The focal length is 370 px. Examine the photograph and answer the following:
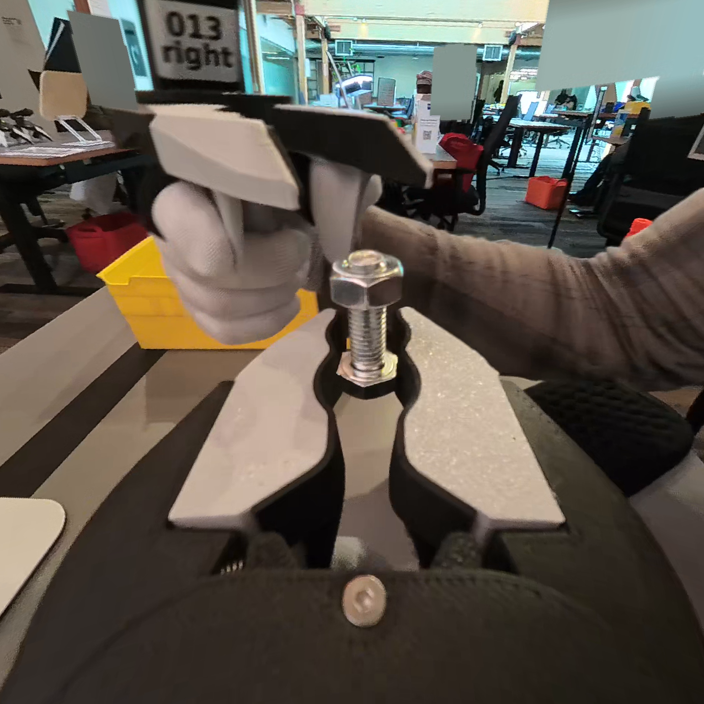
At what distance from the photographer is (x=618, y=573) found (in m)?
0.054

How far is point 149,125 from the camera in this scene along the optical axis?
0.366ft

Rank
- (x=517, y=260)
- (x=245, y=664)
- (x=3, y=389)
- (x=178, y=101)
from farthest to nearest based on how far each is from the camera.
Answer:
(x=3, y=389) → (x=517, y=260) → (x=178, y=101) → (x=245, y=664)

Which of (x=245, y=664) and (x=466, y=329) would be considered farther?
(x=466, y=329)

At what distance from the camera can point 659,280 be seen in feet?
0.827

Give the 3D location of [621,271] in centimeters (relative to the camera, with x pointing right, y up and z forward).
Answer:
(20.4, 6.1, 26.7)

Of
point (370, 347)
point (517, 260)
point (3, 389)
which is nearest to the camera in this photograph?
point (370, 347)

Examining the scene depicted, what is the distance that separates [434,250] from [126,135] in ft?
0.616

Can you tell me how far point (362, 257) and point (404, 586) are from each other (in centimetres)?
6.4

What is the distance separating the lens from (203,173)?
0.334ft

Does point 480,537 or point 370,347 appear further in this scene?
point 370,347

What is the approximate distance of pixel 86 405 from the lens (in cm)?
38.8

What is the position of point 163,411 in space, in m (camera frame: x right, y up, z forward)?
(-0.188, -0.059, 0.381)

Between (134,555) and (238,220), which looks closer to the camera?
(134,555)

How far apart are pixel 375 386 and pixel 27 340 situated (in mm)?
566

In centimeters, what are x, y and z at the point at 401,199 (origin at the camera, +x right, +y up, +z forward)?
(36.1, 108.8, 257.5)

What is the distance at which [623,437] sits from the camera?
0.328m

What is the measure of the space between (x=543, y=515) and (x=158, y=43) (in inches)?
9.29

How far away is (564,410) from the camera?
0.356 m

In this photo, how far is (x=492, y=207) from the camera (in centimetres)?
407.4

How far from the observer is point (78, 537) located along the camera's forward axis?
0.063m

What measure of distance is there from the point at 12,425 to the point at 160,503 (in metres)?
0.417

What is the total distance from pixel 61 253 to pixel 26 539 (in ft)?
10.350
